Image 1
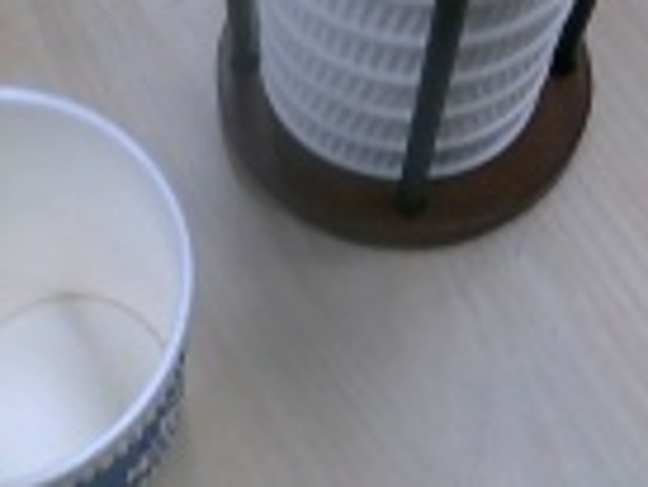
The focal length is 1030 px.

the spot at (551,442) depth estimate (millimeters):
267
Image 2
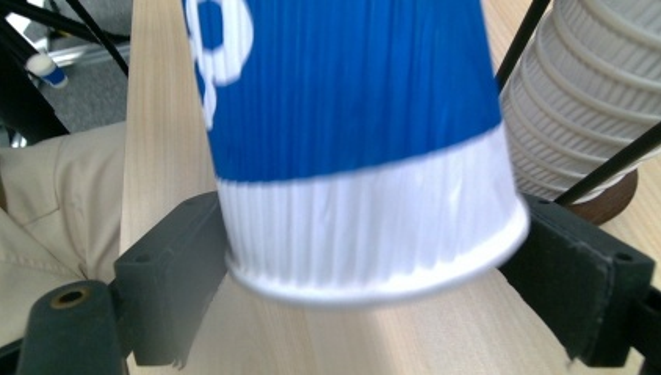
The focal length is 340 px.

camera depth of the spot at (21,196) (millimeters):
299
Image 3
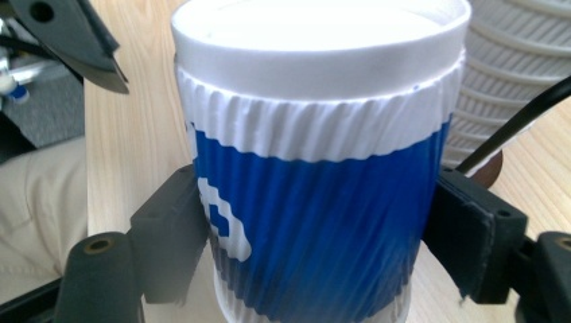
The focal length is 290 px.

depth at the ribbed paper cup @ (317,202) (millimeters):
52
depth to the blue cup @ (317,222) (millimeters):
54
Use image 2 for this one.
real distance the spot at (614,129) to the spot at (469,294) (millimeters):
107
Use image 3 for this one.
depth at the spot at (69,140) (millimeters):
379
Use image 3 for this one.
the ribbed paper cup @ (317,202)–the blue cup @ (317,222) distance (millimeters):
4
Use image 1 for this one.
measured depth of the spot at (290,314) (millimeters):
277
